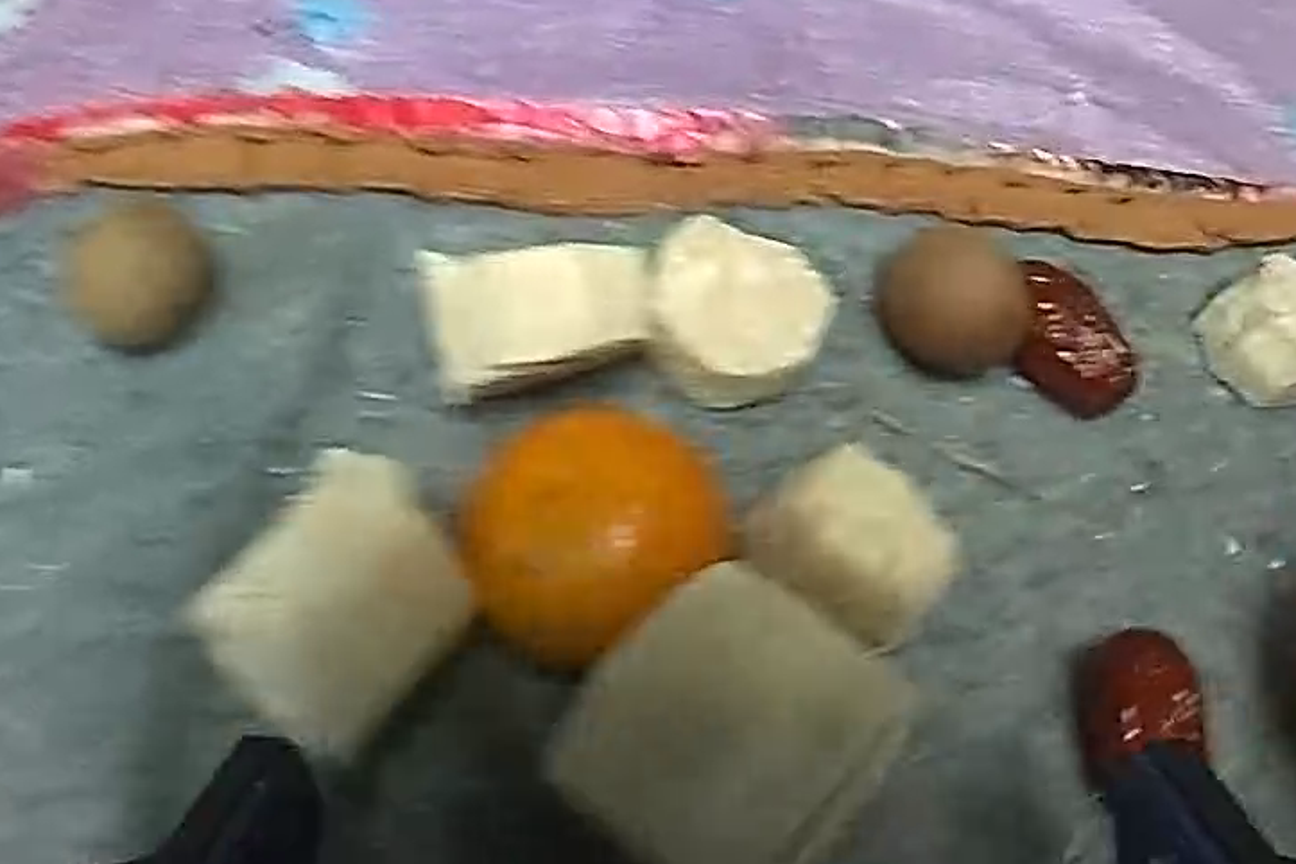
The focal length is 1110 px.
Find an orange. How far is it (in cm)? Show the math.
Position in the image: (596, 513)
Edges: (481, 604), (689, 442)
Size in the image = √((689 − 481)² + (604 − 442)²) = 264 px
True size ≈ 3.2 cm
Depth = focal length × true size ÷ size in the image = 1110 × 3.2 ÷ 264 = 13.5 cm
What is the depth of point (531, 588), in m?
0.13
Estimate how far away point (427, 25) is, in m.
0.22
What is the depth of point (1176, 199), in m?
0.22
